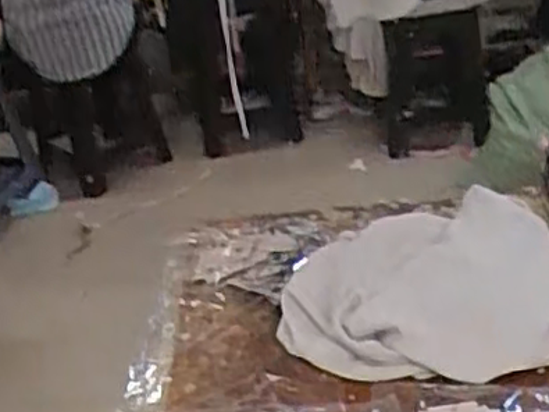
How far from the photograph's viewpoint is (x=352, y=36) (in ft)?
7.945

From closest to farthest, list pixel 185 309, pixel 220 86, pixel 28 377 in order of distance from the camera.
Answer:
pixel 185 309 < pixel 28 377 < pixel 220 86

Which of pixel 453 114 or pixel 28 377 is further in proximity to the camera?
pixel 453 114

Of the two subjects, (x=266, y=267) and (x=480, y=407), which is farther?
(x=266, y=267)

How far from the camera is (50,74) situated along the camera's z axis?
261.9 cm

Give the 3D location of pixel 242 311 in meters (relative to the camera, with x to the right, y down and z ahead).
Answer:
(-0.037, 0.123, 1.014)

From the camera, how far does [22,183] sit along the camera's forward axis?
259.8 centimetres

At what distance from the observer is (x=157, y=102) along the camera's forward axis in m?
2.850

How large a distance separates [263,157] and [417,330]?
5.951ft

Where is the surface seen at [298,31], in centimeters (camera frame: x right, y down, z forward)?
(7.5, -54.5, 273.1)

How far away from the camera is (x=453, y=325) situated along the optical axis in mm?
921

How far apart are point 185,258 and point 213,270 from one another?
64 millimetres

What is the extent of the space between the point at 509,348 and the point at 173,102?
6.770ft

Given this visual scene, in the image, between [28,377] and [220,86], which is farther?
[220,86]

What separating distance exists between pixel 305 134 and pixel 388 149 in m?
0.297

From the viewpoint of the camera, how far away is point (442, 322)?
925 millimetres

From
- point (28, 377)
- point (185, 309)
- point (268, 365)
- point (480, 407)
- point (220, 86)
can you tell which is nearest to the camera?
point (480, 407)

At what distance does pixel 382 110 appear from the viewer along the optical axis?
2.764 metres

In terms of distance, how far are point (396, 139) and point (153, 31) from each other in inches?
33.48

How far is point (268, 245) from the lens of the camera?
1.089 meters

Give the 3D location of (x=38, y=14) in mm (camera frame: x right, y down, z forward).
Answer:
(-660, -535, 2499)

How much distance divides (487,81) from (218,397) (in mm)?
1940

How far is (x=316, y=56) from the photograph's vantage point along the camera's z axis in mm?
2656
